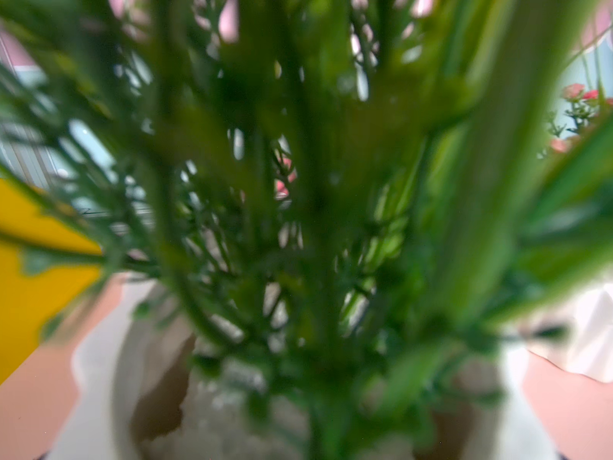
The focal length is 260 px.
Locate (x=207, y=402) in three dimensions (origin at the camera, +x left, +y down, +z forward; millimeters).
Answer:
(33, 53, 85)

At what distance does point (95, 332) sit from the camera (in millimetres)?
70

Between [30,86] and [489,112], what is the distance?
0.094 m

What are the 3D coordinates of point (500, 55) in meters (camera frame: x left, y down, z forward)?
(-0.031, -0.026, 0.040)

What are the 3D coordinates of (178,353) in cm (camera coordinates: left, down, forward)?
(4.1, 3.6, 8.1)

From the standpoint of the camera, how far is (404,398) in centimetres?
6.7

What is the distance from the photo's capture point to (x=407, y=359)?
0.061 metres

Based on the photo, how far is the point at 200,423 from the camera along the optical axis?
84 millimetres

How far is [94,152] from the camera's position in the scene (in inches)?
2.60

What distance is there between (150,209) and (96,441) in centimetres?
4.9

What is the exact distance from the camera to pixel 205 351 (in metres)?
0.071

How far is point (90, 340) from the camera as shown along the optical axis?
69 millimetres

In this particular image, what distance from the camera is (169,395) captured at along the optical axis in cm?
7.9

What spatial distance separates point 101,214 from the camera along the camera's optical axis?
72mm
